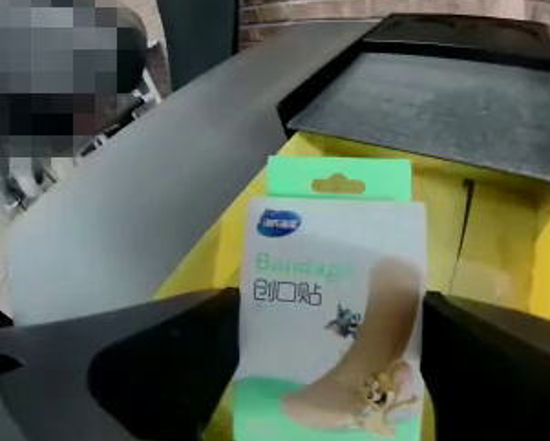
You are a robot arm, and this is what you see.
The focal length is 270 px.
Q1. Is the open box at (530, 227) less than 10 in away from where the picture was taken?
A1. Yes.

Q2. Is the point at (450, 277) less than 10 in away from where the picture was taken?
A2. Yes.

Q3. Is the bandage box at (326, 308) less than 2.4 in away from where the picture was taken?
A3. No.

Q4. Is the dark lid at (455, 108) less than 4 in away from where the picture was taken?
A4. No.

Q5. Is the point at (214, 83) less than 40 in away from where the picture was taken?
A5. Yes.

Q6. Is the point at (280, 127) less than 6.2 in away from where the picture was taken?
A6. No.

